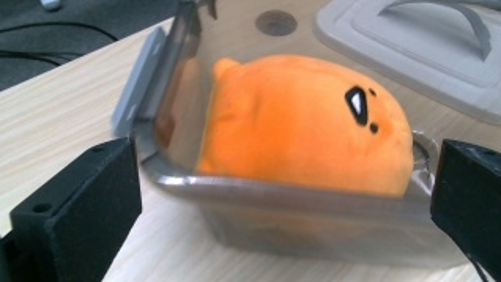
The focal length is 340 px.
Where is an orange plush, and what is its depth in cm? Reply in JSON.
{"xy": [308, 125], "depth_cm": 18.8}
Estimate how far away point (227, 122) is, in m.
0.210
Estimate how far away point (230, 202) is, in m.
0.146
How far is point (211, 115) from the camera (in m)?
0.224
